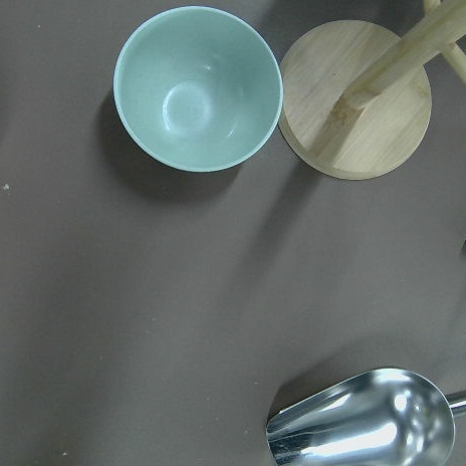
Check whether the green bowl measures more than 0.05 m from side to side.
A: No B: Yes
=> B: Yes
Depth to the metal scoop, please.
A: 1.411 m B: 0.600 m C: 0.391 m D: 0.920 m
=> C: 0.391 m
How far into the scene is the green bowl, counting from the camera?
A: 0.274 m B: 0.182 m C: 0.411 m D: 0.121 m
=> C: 0.411 m
